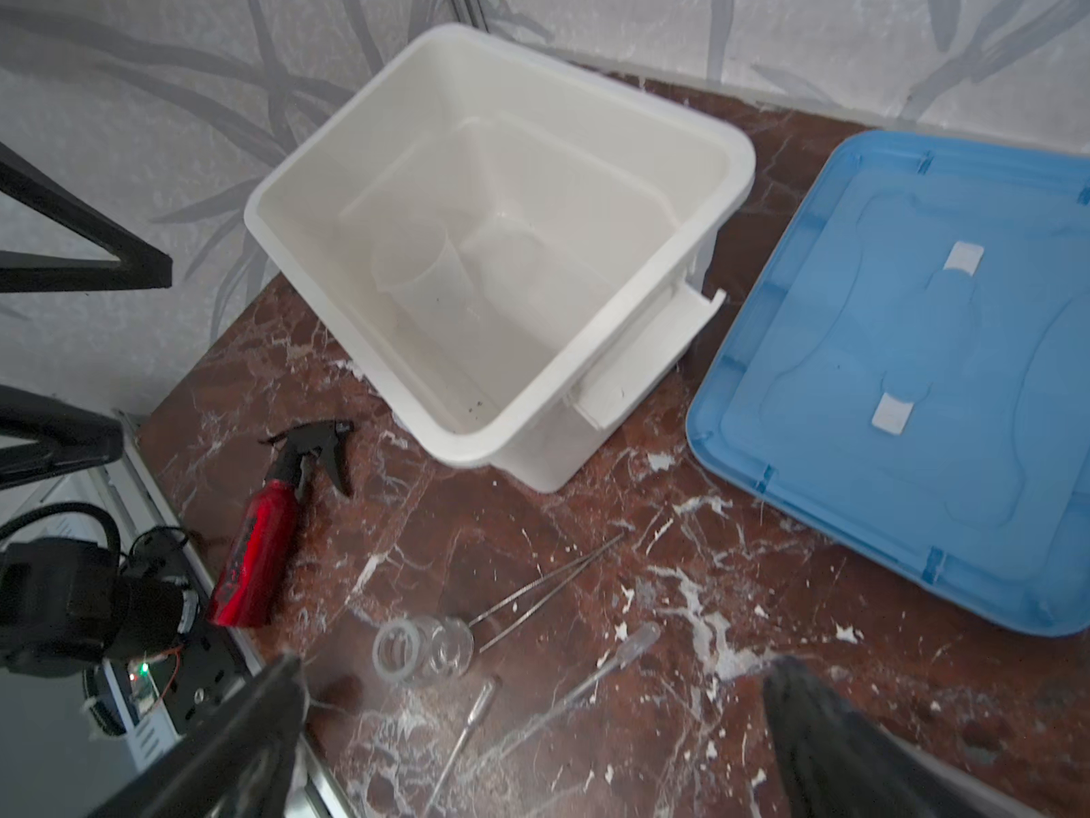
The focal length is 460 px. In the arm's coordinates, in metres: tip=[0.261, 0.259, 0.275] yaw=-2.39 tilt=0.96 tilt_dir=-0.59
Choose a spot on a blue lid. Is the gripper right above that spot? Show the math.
Blue lid: at (942, 390)
Spot straight below the gripper: (639, 662)
Error right in the image ~ 0.230 m
Error up in the image ~ 0.161 m
Image right, in the arm's axes = (cos(yaw), sin(yaw)) = (cos(-2.39), sin(-2.39)) = (-0.731, -0.683)
Image up, in the arm's axes = (-sin(yaw), cos(yaw)) = (0.683, -0.731)
Move = error right * image right + error up * image up = 0.230 * (-0.731, -0.683) + 0.161 * (0.683, -0.731) = (-0.058, -0.275) m
New position = tip + move = (0.261, 0.259) + (-0.058, -0.275) = (0.203, -0.016) m
Distance to move = sqrt((-0.058)**2 + (-0.275)**2) = 0.281 m
Lined up (within 0.02 m)? 0.281 >= 0.02, so no
